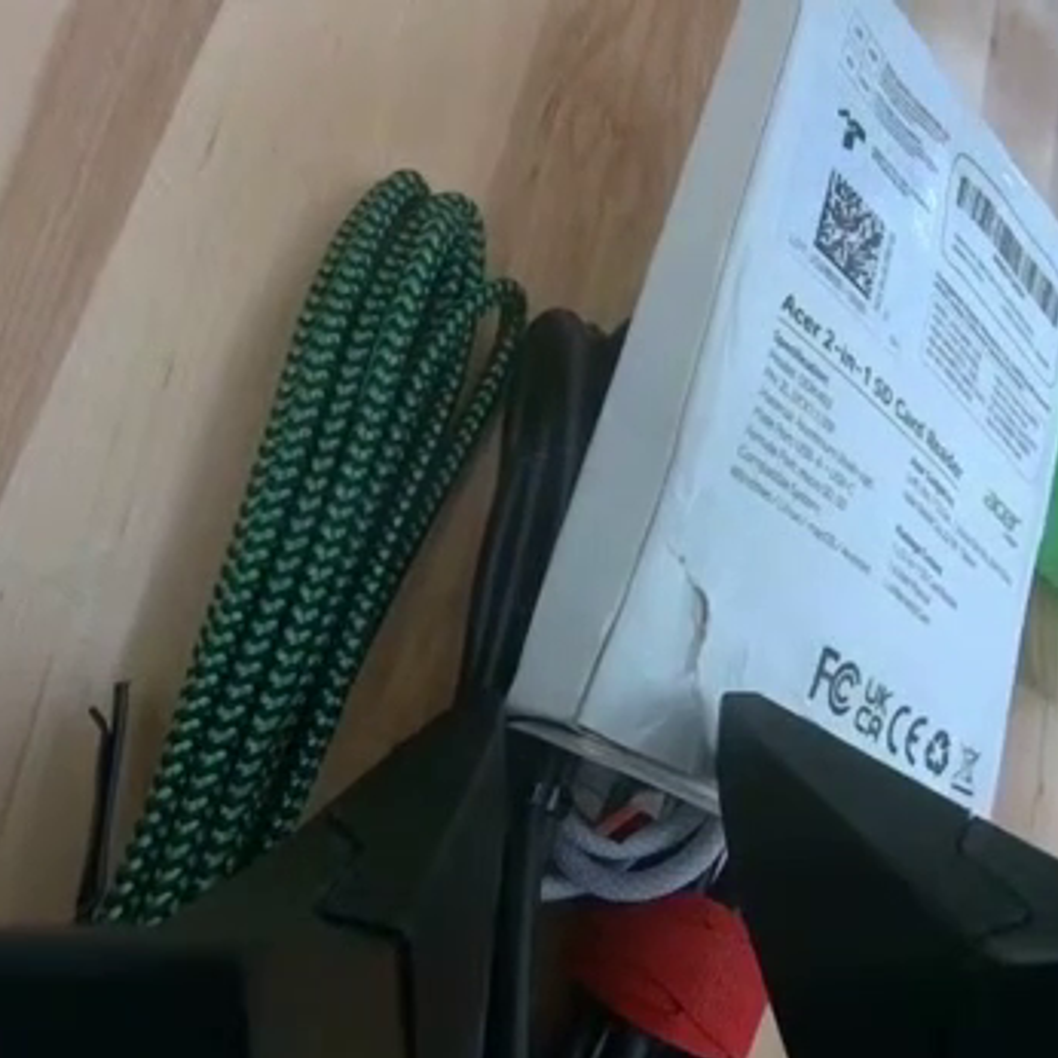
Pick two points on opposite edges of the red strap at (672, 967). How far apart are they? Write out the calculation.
Real size ≈ 1.9 cm
Edges: (645, 1031), (703, 896)
Size in the image = sqrt((703 - 645)^2 + (1031 - 896)^2) = 147 px
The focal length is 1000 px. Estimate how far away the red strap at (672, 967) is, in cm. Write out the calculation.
Depth = focal length * real size / size in the image = 1000 * 1.9 / 147 = 12.9 cm
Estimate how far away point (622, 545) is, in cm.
10.6
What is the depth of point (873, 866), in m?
0.070
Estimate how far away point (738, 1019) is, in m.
0.134
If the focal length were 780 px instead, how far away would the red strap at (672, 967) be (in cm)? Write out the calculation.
Depth = focal length * real size / size in the image = 780 * 1.9 / 147 = 10.1 cm
